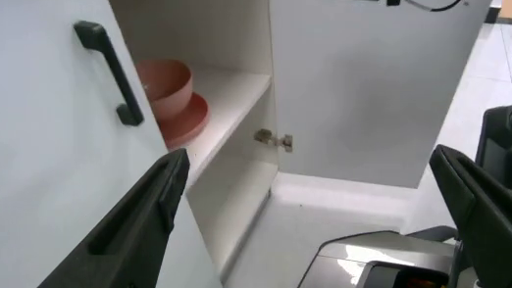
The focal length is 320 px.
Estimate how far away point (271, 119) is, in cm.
80.2
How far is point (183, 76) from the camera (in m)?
0.60
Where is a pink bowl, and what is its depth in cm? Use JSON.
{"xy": [165, 74], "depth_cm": 61.4}
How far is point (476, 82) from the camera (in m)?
1.47
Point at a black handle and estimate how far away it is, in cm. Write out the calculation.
Position in the image: (90, 30)
Edges: (85, 20), (138, 124)
Size in the image = sqrt((138 - 85)**2 + (124 - 20)**2) = 117 px
True size ~ 9.9 cm
Distance from the camera = focal length * true size / size in the image = 320 * 9.9 / 117 = 27.1 cm
